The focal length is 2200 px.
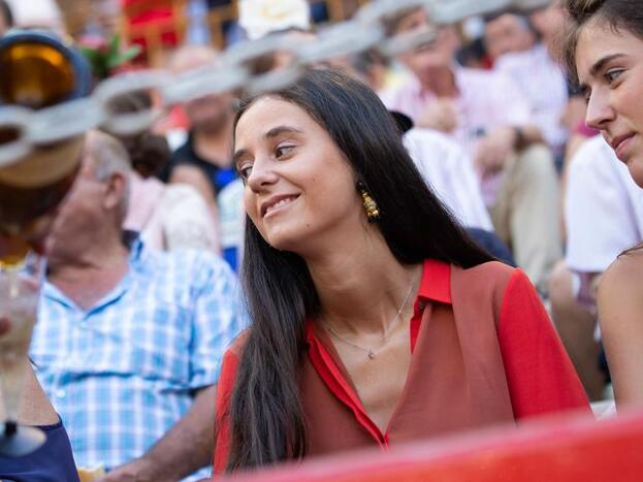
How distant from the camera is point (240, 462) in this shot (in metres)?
4.64

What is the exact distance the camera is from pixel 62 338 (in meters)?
6.51

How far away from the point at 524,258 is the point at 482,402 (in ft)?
15.3

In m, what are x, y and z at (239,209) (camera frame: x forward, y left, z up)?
(8.55, 0.32, 0.12)

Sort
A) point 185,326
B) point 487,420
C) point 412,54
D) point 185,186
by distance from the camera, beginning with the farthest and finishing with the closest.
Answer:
point 412,54 > point 185,186 > point 185,326 > point 487,420

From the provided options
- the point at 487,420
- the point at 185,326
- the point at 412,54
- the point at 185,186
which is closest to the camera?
the point at 487,420

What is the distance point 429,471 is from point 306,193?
2687mm

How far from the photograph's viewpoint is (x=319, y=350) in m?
4.96

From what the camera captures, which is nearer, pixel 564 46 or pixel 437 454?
pixel 437 454

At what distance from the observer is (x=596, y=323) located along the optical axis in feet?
24.2

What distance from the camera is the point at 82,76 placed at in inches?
114

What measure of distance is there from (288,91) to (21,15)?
1116 mm

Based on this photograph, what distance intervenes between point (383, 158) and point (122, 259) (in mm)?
2043

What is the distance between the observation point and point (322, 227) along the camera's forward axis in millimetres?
4970

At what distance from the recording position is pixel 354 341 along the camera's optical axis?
5094 millimetres

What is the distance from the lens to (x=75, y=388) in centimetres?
636

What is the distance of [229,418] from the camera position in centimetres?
483

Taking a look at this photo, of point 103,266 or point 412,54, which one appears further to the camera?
point 412,54

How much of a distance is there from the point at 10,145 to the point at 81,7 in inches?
49.8

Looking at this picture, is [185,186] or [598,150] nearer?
[598,150]

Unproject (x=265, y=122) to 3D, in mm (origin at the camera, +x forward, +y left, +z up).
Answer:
(5101, 129, 275)

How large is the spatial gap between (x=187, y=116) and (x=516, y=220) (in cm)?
173

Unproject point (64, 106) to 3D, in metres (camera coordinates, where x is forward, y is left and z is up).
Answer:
(2.81, 0.33, 0.17)
